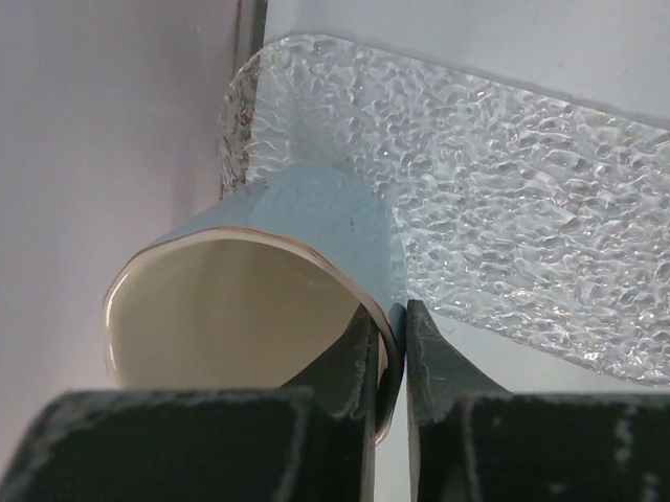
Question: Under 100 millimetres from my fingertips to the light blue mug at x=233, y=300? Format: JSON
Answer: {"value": true}

